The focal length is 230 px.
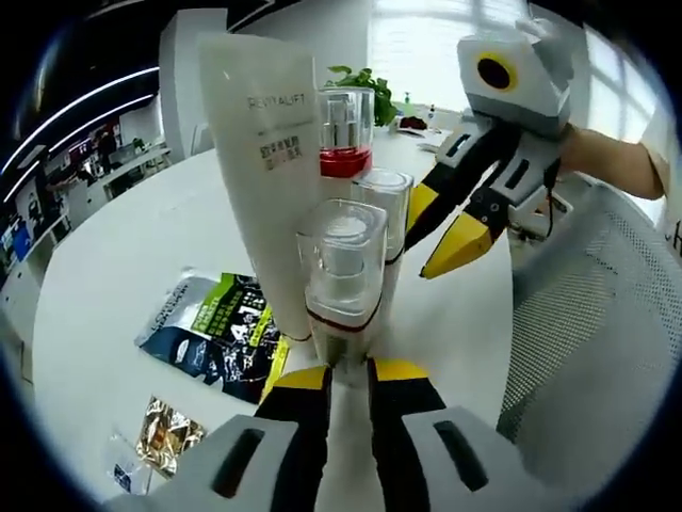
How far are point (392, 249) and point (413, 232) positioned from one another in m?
0.045

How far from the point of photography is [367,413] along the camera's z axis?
122 millimetres

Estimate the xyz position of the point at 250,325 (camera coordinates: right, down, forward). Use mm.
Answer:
(-79, 59, 170)

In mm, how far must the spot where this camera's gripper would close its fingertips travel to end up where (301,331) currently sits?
25

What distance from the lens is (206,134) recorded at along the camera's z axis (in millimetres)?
875

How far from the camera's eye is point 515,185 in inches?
3.98

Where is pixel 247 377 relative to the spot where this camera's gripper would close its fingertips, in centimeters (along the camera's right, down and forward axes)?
(-6.9, 3.8, 1.2)

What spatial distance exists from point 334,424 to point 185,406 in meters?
0.113

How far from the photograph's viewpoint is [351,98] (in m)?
0.097

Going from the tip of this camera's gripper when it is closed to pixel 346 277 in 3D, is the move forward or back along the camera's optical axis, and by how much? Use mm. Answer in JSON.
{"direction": "back", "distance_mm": 52}

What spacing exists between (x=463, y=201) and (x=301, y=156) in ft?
0.405

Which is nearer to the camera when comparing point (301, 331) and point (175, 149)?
point (301, 331)

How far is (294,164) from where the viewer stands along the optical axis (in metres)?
0.082

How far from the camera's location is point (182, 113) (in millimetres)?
1625

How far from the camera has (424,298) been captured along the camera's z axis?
200 mm

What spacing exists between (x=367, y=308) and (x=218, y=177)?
0.561m

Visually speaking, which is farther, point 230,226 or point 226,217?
point 226,217

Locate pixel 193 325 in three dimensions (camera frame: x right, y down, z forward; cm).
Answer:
(-13.8, 6.3, 16.3)

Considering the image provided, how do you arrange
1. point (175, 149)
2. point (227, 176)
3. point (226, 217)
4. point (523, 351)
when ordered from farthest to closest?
point (175, 149), point (226, 217), point (523, 351), point (227, 176)

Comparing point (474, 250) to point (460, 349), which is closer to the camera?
point (474, 250)

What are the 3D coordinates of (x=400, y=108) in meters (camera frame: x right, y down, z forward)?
(0.401, -1.091, 1.379)

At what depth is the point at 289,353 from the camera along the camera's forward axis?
156mm

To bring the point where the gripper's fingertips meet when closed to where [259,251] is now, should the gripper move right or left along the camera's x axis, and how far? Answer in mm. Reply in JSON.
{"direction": "left", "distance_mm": 33}

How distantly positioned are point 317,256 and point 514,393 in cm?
18.4

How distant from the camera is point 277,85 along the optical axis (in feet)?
0.200

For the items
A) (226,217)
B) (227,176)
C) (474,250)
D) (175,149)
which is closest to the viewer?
(227,176)

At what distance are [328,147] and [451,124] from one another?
235.3cm
